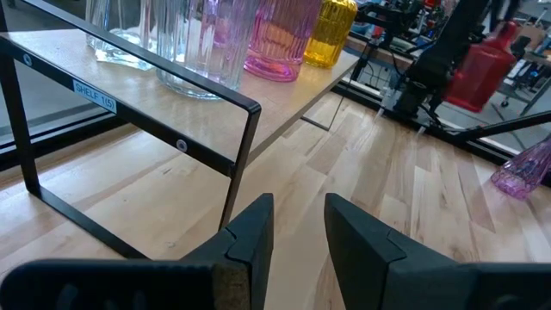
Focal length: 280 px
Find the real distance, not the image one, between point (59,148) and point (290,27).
roughly 29.0 centimeters
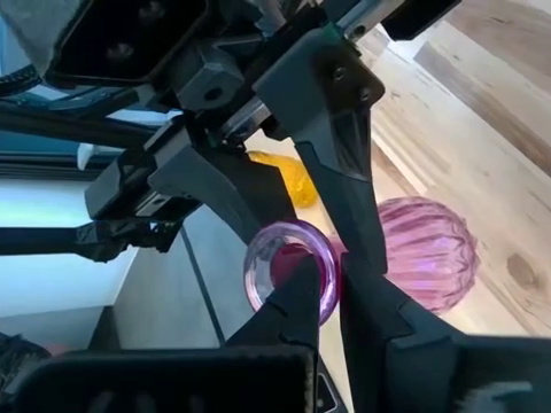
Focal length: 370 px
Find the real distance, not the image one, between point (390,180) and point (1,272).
roughly 342.4 centimeters
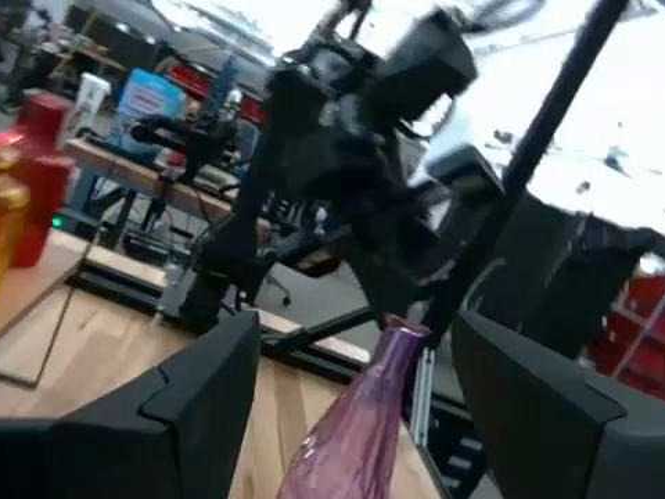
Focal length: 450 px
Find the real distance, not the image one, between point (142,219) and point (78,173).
roughly 102.3 centimeters
